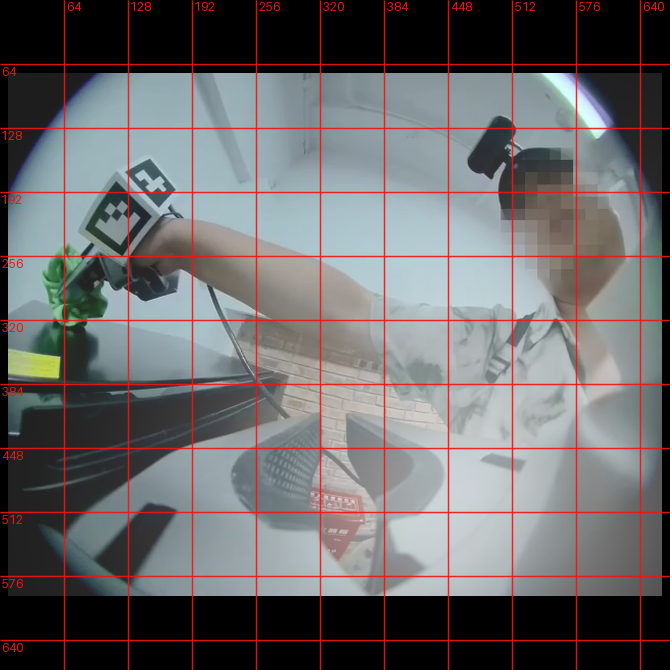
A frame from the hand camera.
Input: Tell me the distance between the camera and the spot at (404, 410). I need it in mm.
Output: 768
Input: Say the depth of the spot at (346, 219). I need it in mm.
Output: 724
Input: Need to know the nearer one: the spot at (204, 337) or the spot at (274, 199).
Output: spot at (204, 337)
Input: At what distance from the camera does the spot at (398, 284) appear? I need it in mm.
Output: 694
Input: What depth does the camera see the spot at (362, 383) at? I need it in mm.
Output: 764
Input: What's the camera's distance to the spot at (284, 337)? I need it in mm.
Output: 756
